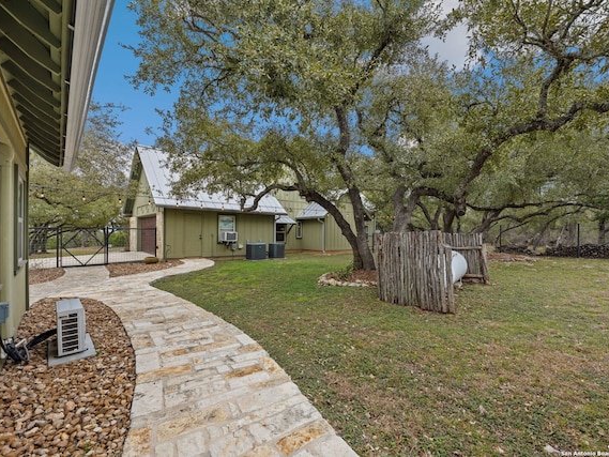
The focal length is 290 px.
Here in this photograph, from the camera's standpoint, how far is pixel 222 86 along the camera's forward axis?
618cm

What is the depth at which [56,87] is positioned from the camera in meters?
2.75

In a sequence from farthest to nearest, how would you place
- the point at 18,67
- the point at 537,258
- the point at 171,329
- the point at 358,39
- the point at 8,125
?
1. the point at 537,258
2. the point at 358,39
3. the point at 171,329
4. the point at 8,125
5. the point at 18,67

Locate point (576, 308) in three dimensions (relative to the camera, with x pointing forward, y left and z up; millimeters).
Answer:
(4769, -4556, -1343)

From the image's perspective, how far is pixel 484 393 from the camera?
97.3 inches

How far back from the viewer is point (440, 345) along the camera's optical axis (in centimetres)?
345

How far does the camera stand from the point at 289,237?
18.5m

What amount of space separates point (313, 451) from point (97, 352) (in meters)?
2.86

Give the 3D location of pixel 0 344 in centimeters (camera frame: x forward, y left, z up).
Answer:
(293, 298, -114)

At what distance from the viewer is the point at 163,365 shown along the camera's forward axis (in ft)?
9.99

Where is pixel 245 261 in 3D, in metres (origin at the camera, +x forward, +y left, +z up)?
(12.53, 2.50, -1.42)

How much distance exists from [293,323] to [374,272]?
416cm

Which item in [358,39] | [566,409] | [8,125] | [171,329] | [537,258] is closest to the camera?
[566,409]

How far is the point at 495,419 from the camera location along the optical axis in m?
2.16

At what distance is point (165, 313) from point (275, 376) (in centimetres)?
290

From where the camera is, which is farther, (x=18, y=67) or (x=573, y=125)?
(x=573, y=125)

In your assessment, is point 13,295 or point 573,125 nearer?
point 13,295

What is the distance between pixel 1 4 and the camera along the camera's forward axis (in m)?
1.83

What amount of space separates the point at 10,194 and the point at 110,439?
3238 millimetres

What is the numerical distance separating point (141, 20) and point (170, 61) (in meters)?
0.87

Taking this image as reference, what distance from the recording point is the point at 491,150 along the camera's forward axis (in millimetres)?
4942

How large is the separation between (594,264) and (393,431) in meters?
11.9

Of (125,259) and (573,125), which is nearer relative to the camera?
(573,125)
